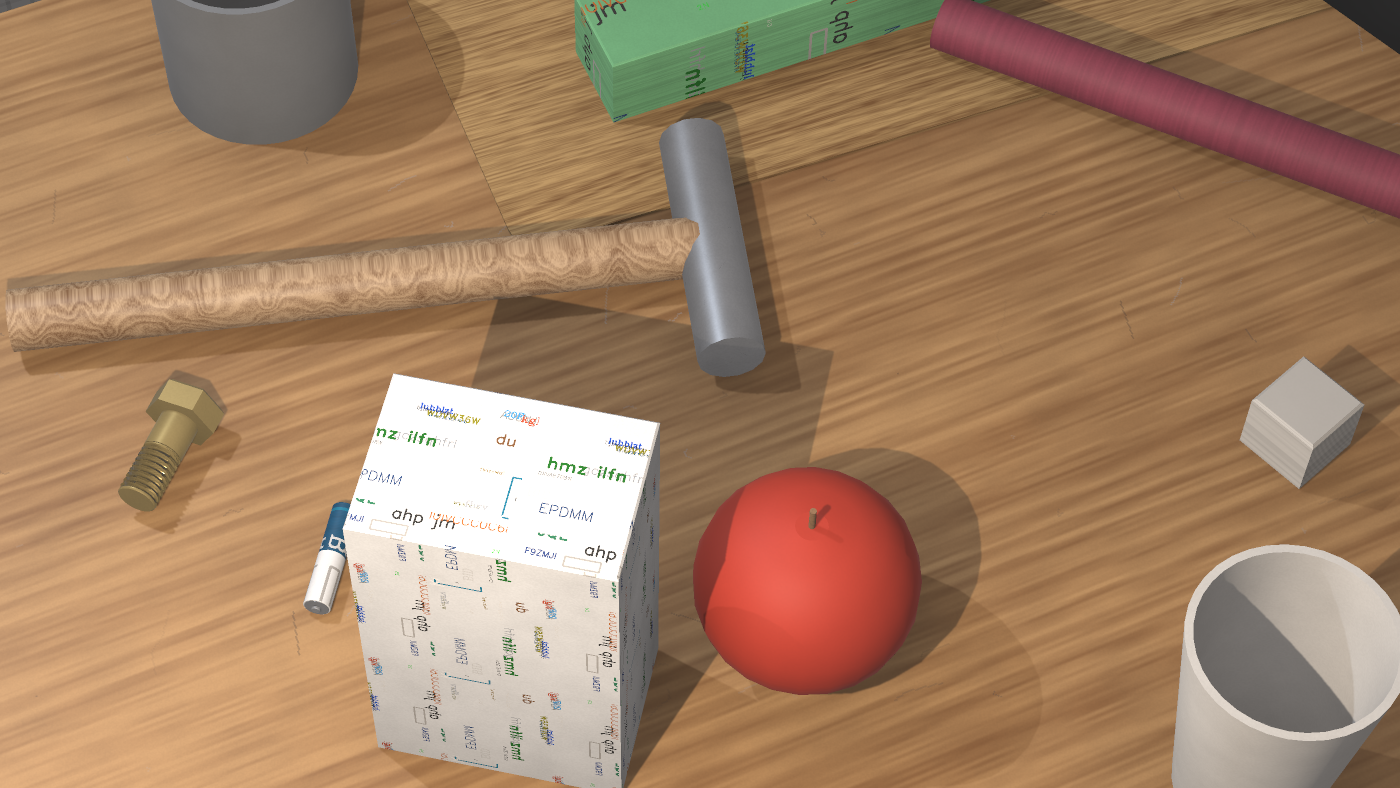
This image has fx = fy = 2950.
- the battery near (328, 563) depth estimate (metres): 1.105
- the bolt near (169, 440) camera depth (metres): 1.123
- the hammer near (447, 274) depth from viewpoint (metres): 1.163
- farthest of the box near (507, 580) and the surface at (390, 161): surface at (390, 161)
- depth of the surface at (1215, 544) (metres): 1.128
- straight-line distance the battery near (328, 563) to the surface at (1276, 683) (metres): 0.351
- range the bolt near (169, 440) to the box near (507, 580) (metres): 0.226
